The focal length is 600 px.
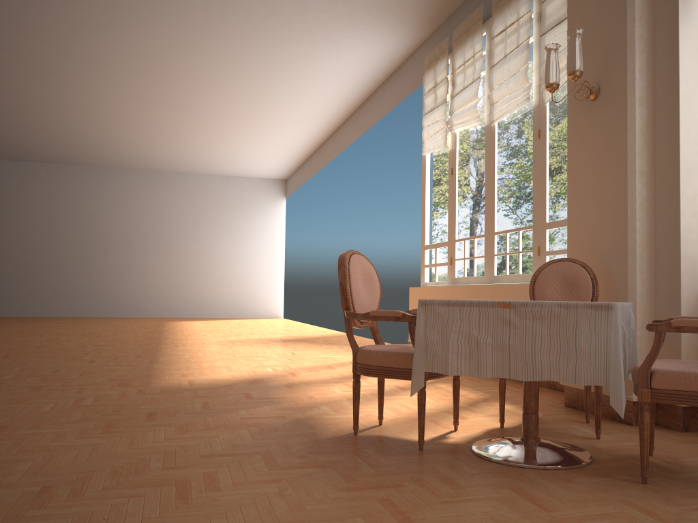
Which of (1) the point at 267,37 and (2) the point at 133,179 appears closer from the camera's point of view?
(1) the point at 267,37

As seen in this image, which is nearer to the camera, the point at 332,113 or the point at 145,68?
the point at 145,68

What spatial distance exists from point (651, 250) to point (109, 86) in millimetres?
8954

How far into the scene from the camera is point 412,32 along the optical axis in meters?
7.58

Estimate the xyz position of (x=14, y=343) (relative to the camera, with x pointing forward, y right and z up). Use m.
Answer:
(7.76, -4.29, -0.96)

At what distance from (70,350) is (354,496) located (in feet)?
19.4

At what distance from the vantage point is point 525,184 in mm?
5308

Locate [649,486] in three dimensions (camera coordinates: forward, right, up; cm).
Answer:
(224, 111, -81)

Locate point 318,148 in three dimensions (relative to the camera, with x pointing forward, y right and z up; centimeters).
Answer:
(1357, -68, 270)

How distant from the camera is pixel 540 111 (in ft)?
16.7

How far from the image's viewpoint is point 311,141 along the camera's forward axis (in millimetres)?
13040

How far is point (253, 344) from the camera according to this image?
8.15 meters

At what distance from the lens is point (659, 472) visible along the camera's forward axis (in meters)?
2.43

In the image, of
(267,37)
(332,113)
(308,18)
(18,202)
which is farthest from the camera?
(18,202)

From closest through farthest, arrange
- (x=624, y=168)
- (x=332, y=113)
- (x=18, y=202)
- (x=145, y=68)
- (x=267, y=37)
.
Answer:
(x=624, y=168), (x=267, y=37), (x=145, y=68), (x=332, y=113), (x=18, y=202)

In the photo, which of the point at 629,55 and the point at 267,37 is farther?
the point at 267,37

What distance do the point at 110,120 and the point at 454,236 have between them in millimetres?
8125

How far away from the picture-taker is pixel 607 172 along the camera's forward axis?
3554 millimetres

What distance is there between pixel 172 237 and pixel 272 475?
15039mm

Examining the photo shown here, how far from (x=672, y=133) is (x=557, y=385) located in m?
2.04

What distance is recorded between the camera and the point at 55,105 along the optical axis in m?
10.8

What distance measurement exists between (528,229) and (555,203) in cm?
40

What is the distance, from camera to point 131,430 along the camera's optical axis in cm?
300
